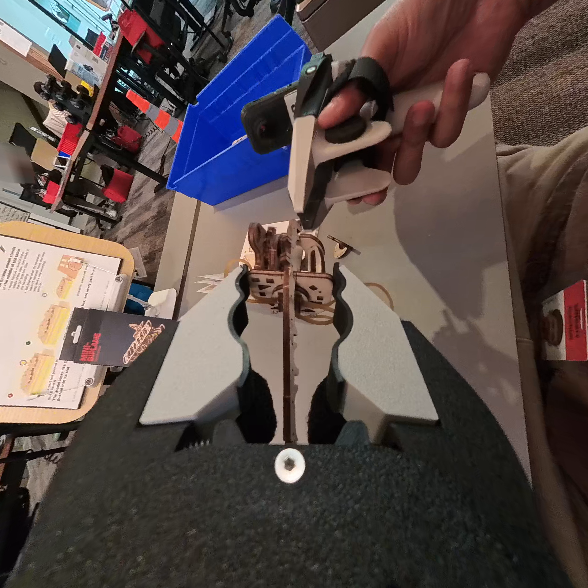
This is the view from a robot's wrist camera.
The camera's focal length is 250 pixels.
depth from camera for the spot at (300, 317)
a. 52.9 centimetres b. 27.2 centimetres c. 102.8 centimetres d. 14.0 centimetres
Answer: d
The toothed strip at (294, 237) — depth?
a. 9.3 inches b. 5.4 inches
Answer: b
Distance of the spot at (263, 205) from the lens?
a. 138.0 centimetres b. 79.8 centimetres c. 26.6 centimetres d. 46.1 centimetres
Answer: d
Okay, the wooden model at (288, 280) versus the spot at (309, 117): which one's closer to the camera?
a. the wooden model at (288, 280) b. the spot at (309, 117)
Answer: a
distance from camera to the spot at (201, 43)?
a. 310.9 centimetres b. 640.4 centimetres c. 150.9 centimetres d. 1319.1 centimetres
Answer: a
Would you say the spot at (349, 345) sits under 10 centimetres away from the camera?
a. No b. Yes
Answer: b
